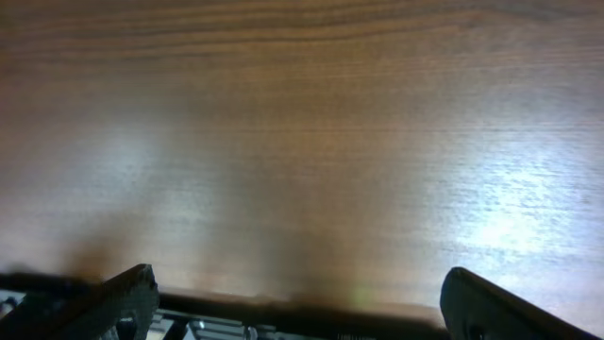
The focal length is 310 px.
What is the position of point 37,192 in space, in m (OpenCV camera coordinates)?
(-0.342, 0.031, 0.396)

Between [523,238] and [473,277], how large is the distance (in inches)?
9.42

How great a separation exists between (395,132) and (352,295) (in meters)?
0.202

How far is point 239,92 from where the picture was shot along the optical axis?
26.3cm

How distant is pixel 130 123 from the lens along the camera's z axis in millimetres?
307

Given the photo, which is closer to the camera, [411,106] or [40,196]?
[411,106]

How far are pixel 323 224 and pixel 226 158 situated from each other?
4.62 inches

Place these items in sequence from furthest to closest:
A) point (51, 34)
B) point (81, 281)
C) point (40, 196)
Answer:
point (81, 281) > point (40, 196) > point (51, 34)

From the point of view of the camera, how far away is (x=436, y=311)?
331 mm

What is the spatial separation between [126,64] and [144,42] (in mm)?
31

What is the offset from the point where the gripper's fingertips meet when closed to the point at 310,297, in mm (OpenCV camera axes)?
(13, 120, 274)

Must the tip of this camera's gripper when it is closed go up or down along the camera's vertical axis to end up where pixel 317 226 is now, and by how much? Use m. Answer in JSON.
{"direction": "down", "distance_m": 0.024}

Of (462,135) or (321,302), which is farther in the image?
(321,302)

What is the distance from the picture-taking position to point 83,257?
44.3 centimetres

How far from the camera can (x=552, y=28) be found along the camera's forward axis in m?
0.193

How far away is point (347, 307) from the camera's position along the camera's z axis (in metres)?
0.361

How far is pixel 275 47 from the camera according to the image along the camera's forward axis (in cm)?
23.8

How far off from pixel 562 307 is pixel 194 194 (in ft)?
1.255

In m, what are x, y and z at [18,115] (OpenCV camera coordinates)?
(-0.313, -0.059, 0.338)

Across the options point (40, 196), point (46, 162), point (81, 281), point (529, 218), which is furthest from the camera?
point (81, 281)

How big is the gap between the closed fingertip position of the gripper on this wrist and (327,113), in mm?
180

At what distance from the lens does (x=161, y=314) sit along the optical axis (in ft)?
1.437

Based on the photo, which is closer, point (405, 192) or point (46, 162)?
point (405, 192)

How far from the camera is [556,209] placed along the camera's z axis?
0.811 ft

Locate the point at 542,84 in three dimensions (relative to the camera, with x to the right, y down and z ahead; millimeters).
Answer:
(167, -58, 208)

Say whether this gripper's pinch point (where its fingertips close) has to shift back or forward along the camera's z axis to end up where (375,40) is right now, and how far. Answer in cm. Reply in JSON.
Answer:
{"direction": "forward", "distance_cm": 12.5}

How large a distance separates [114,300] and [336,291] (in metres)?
0.313
